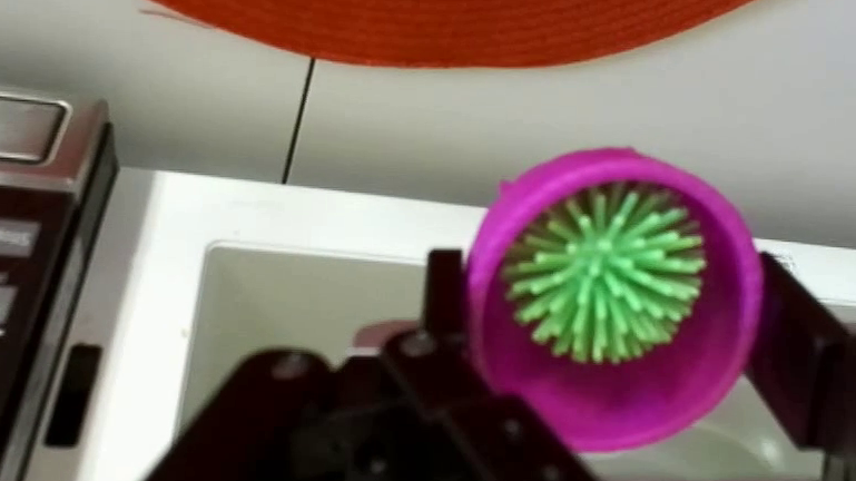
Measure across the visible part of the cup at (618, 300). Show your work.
True span: about 5.8 cm
Opposite edges: (493, 204), (732, 387)
Span in pixels = sqrt((732 - 493)^2 + (387 - 204)^2) = 301 px
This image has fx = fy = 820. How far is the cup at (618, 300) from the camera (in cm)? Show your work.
Depth = focal length * true span / span in pixels = 820 * 5.8 / 301 = 15.8 cm
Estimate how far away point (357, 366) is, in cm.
12.5
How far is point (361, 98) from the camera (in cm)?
31.4
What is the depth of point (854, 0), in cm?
29.5
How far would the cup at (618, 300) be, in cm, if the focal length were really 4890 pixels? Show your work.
Depth = focal length * true span / span in pixels = 4890 * 5.8 / 301 = 94.2 cm
